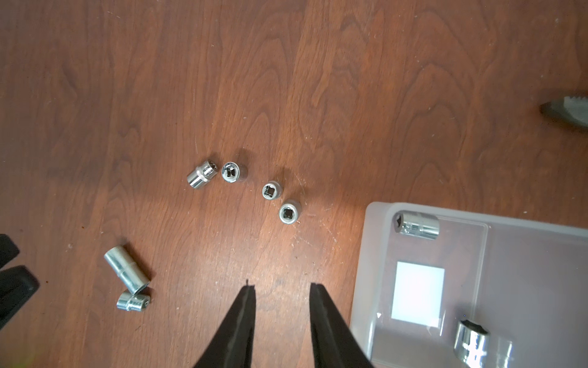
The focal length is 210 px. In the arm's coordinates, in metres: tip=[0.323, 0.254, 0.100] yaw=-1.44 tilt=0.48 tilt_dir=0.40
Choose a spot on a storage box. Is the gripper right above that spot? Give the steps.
Storage box: at (524, 270)
Going straight down, the gripper lands at: (299, 241)
Offset right in the image ≈ 0.177 m
Offset up in the image ≈ -0.014 m
Image right, in the arm's axes = (cos(yaw), sin(yaw)) = (cos(-1.44), sin(-1.44)) = (0.130, -0.991)
Image up, in the arm's axes = (-sin(yaw), cos(yaw)) = (0.991, 0.130)
Move = offset right * image right + offset up * image up = 0.177 * (0.130, -0.991) + (-0.014) * (0.991, 0.130) = (0.009, -0.177) m
New position = tip + move = (0.323, 0.254) + (0.009, -0.177) = (0.332, 0.077) m
Distance to move = sqrt(0.009^2 + (-0.177)^2) = 0.177 m
Lined up (within 0.02 m)? 0.177 >= 0.02, so no
